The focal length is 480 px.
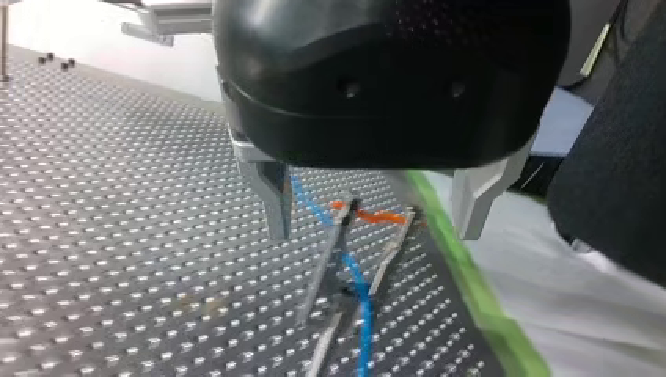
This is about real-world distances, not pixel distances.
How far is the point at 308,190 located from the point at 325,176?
6.6 centimetres

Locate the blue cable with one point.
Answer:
(358, 286)

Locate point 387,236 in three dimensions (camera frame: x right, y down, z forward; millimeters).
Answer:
(55, 37, 542)

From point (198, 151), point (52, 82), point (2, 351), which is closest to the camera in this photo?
point (2, 351)

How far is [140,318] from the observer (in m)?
0.316

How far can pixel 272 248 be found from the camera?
1.463 feet

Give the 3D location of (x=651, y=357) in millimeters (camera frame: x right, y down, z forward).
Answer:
(331, 163, 504)

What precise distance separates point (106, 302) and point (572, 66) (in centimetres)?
122.1

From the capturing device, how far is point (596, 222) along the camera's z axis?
2.603ft

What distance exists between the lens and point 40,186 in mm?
412

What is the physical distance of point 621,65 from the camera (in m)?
0.795

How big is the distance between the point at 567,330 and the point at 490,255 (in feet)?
0.455

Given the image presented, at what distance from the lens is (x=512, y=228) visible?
0.745m

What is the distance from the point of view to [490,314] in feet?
1.519

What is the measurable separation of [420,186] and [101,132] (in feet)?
1.462

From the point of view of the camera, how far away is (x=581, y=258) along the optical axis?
0.774 metres

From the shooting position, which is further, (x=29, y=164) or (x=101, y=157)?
(x=101, y=157)

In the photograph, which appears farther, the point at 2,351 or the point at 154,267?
the point at 154,267

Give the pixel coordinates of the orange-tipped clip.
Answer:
[376,217]
